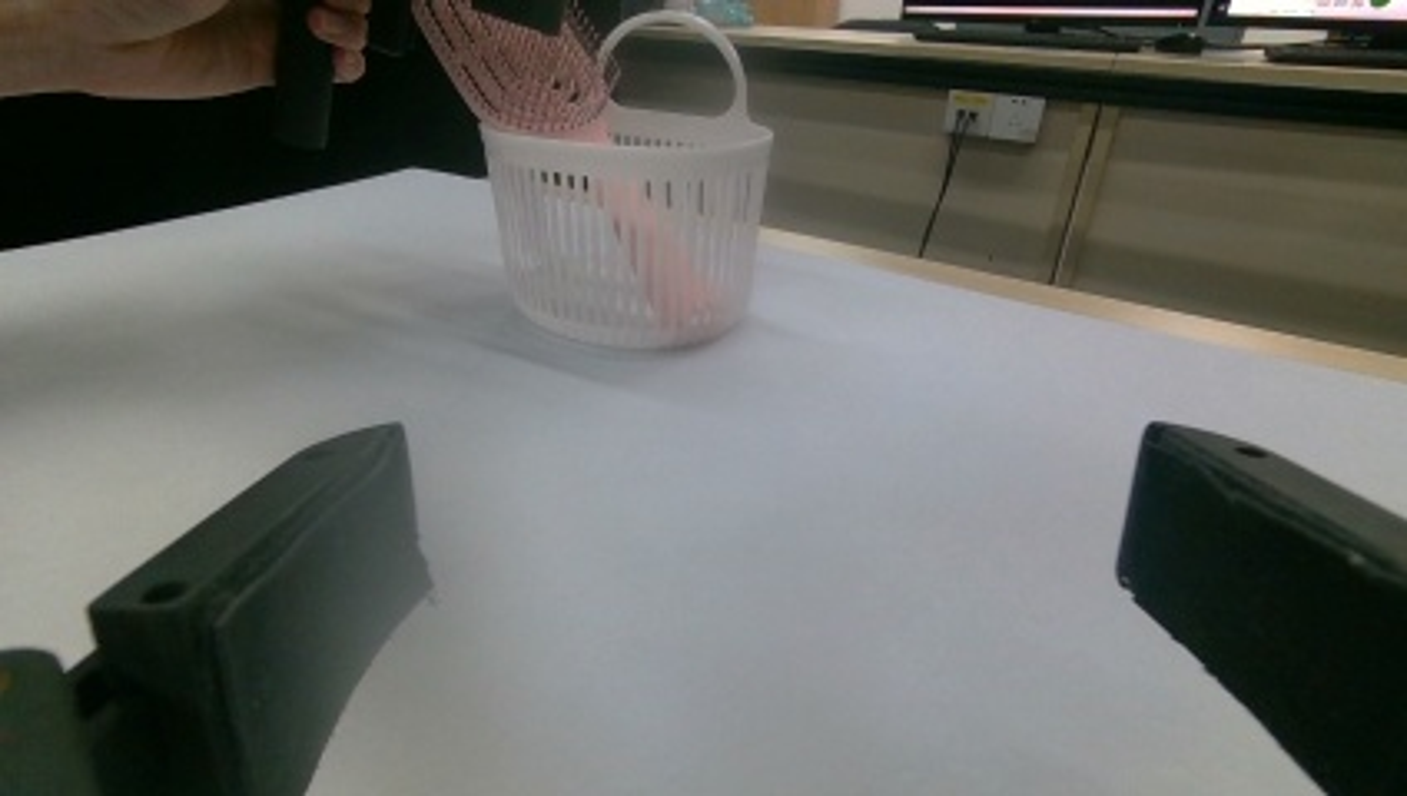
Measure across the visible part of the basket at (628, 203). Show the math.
True size ≈ 12.7 cm
Opposite edges: (498, 208), (769, 161)
Size in the image = √((769 − 498)² + (208 − 161)²) = 275 px
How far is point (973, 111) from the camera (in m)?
1.34
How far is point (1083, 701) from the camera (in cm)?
17.7
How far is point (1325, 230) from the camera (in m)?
1.19
